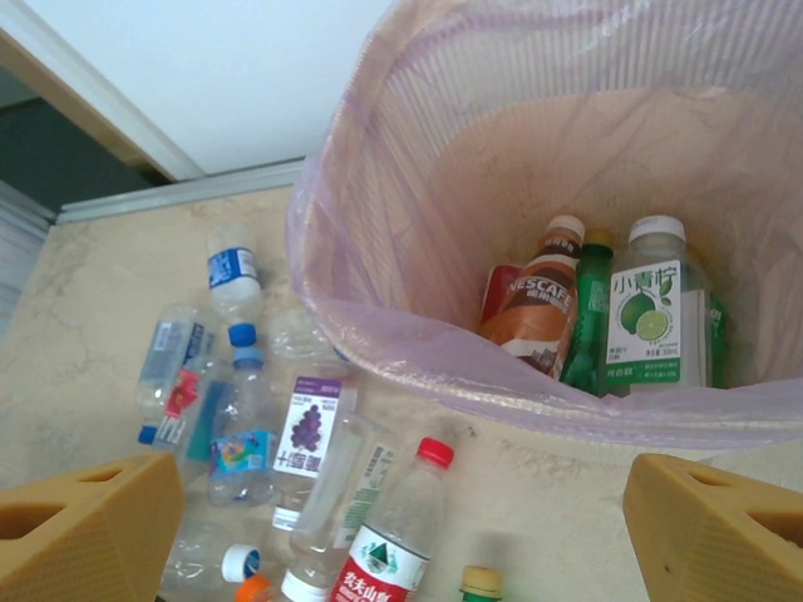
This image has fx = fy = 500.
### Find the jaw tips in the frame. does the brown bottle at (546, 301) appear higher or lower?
higher

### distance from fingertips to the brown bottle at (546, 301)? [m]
roughly 0.29 m

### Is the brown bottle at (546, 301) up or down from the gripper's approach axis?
down

